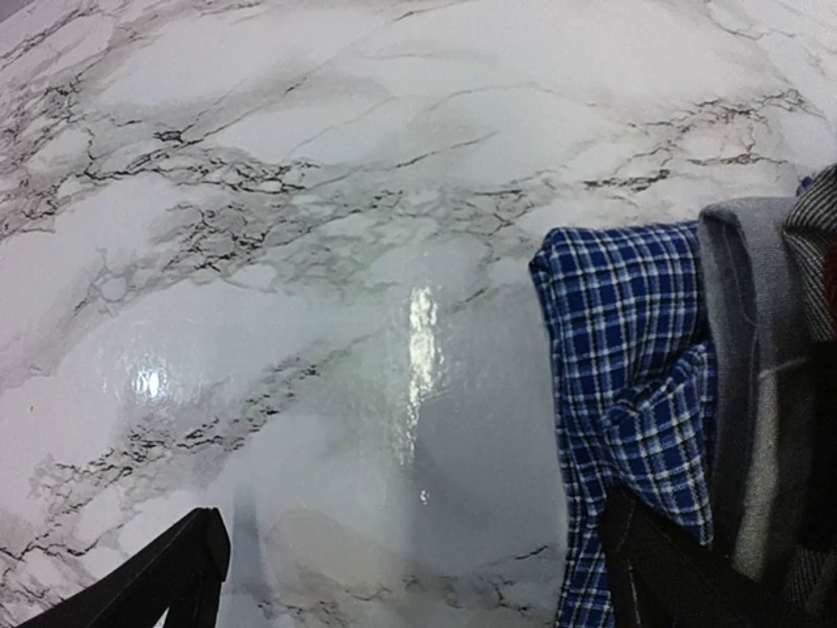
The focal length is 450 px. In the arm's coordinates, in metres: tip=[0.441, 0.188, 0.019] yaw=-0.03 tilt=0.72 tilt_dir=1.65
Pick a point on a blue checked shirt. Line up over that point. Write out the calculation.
Blue checked shirt: pixel (623, 306)
Going straight down, the gripper lands at: (415, 529)
Gap right in the image ≈ 0.047 m
Gap up in the image ≈ 0.048 m
Image right, in the arm's axes = (cos(yaw), sin(yaw)) = (cos(-0.03), sin(-0.03)) = (1.000, -0.030)
Image up, in the arm's axes = (-sin(yaw), cos(yaw)) = (0.030, 1.000)
Move = gap right × image right + gap up × image up = 0.047 × (1.000, -0.030) + 0.048 × (0.030, 1.000) = (0.048, 0.047) m
New position = tip + move = (0.441, 0.188) + (0.048, 0.047) = (0.489, 0.235) m
Distance to move = √(0.048² + 0.047²) = 0.067 m
Lined up before the move (within 0.02 m)? 0.067 ≥ 0.02, so no
